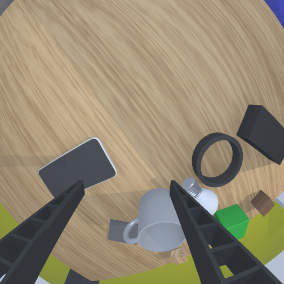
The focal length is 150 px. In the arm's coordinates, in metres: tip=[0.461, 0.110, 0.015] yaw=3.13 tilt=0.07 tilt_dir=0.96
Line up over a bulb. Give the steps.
Bulb: pixel (201, 195)
Spot straight below the gripper: (133, 152)
Gap right in the picture ≈ 0.110 m
Gap up in the picture ≈ -0.058 m
Picture right, in the arm's axes = (cos(yaw), sin(yaw)) = (cos(3.13), sin(3.13)) = (-1.000, 0.012)
Picture up, in the arm's axes = (-sin(yaw), cos(yaw)) = (-0.012, -1.000)
Move = gap right × picture right + gap up × picture up = 0.110 × (-1.000, 0.012) + (-0.058) × (-0.012, -1.000) = (-0.109, 0.059) m
Goal = tip + move = (0.461, 0.110) + (-0.109, 0.059) = (0.352, 0.169) m
Distance to move = √((-0.109)² + 0.059²) = 0.124 m
Lined up already (within 0.02 m)? 0.124 ≥ 0.02, so no
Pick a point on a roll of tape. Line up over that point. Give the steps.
Roll of tape: pixel (230, 169)
Spot straight below the gripper: (133, 152)
Gap right in the picture ≈ 0.177 m
Gap up in the picture ≈ -0.027 m
Picture right, in the arm's axes = (cos(yaw), sin(yaw)) = (cos(3.13), sin(3.13)) = (-1.000, 0.012)
Picture up, in the arm's axes = (-sin(yaw), cos(yaw)) = (-0.012, -1.000)
Move = gap right × picture right + gap up × picture up = 0.177 × (-1.000, 0.012) + (-0.027) × (-0.012, -1.000) = (-0.177, 0.029) m
Goal = tip + move = (0.461, 0.110) + (-0.177, 0.029) = (0.284, 0.139) m
Distance to move = √((-0.177)² + 0.029²) = 0.179 m
Lined up already (within 0.02 m)? 0.179 ≥ 0.02, so no
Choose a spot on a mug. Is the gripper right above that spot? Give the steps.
Mug: pixel (152, 214)
Spot straight below the gripper: (133, 152)
Gap right in the picture ≈ 0.031 m
Gap up in the picture ≈ -0.070 m
Picture right, in the arm's axes = (cos(yaw), sin(yaw)) = (cos(3.13), sin(3.13)) = (-1.000, 0.012)
Picture up, in the arm's axes = (-sin(yaw), cos(yaw)) = (-0.012, -1.000)
Move = gap right × picture right + gap up × picture up = 0.031 × (-1.000, 0.012) + (-0.070) × (-0.012, -1.000) = (-0.030, 0.070) m
Goal = tip + move = (0.461, 0.110) + (-0.030, 0.070) = (0.431, 0.180) m
Distance to move = √((-0.030)² + 0.070²) = 0.076 m
Lined up (within 0.02 m)? 0.076 ≥ 0.02, so no
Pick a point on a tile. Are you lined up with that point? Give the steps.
Tile: pixel (119, 229)
Spot straight below the gripper: (133, 152)
Gap right in the picture ≈ -0.033 m
Gap up in the picture ≈ -0.173 m
Picture right, in the arm's axes = (cos(yaw), sin(yaw)) = (cos(3.13), sin(3.13)) = (-1.000, 0.012)
Picture up, in the arm's axes = (-sin(yaw), cos(yaw)) = (-0.012, -1.000)
Move = gap right × picture right + gap up × picture up = -0.033 × (-1.000, 0.012) + (-0.173) × (-0.012, -1.000) = (0.035, 0.173) m
Goal = tip + move = (0.461, 0.110) + (0.035, 0.173) = (0.496, 0.283) m
Distance to move = √(0.035² + 0.173²) = 0.177 m
Lined up (within 0.02 m)? 0.177 ≥ 0.02, so no
